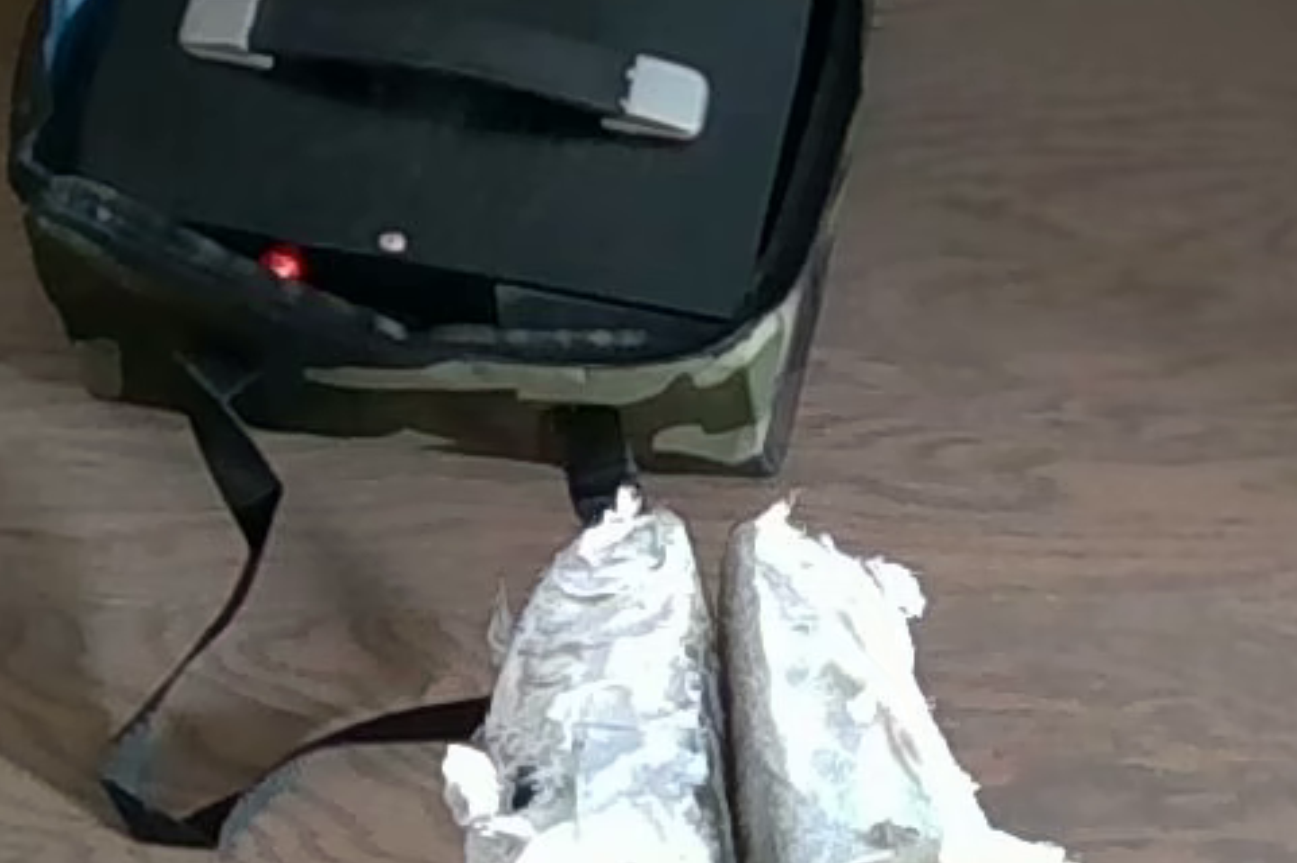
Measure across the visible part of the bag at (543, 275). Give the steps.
Real size ≈ 28.6 cm
Endpoints: (39, 275), (821, 275)
Size in pixels = 821 − 39 = 782 px
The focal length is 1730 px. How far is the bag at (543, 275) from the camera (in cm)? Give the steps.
Distance from the camera = focal length × real size / size in pixels = 1730 × 28.6 / 782 = 63.3 cm
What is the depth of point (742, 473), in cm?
74.3
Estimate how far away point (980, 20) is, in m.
0.81
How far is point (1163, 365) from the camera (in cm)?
75.7
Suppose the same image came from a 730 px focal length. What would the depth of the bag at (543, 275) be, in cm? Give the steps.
Distance from the camera = focal length × real size / size in pixels = 730 × 28.6 / 782 = 26.7 cm
